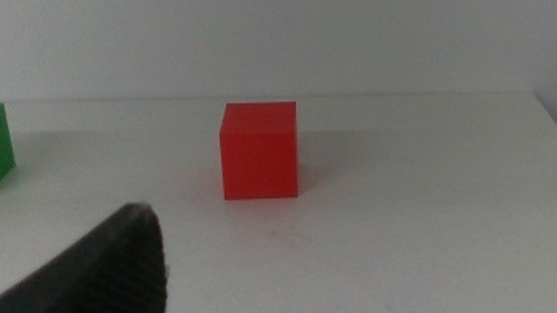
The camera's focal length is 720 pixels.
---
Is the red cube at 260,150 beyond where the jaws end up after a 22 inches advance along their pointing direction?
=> no
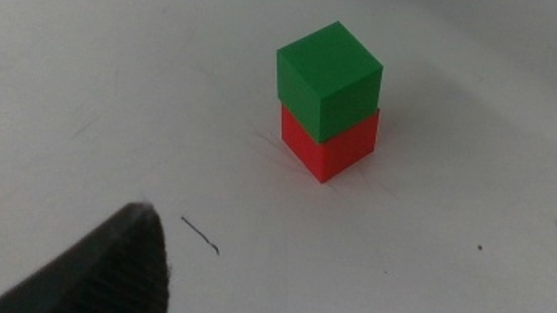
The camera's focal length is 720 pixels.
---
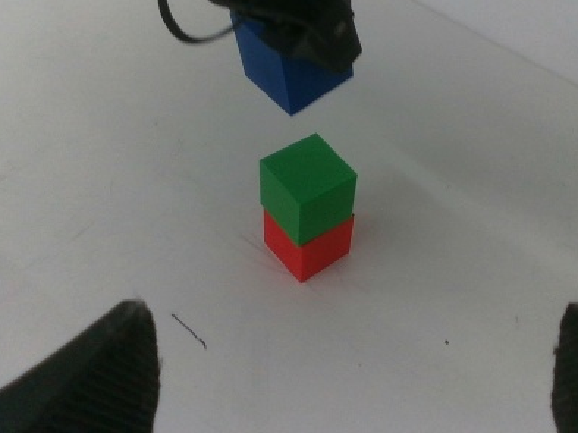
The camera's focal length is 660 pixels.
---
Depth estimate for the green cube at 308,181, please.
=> about 17.9 inches
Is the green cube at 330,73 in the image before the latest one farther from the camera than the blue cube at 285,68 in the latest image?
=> yes
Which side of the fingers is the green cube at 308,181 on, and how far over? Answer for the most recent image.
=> 0.7 inches to the left
